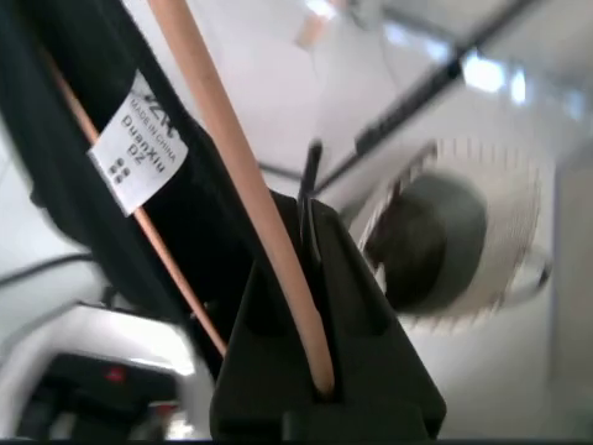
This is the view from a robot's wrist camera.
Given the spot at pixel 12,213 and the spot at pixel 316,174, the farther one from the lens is the spot at pixel 316,174.
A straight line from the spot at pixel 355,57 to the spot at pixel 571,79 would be 0.82 meters long.
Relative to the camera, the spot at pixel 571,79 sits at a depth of 1.53 meters.
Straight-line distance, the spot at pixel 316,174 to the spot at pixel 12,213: 0.86 meters.
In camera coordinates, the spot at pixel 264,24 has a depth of 1.30 meters.
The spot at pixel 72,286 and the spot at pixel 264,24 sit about 0.99 meters from each other.
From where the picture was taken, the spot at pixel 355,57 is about 1.37 meters away.
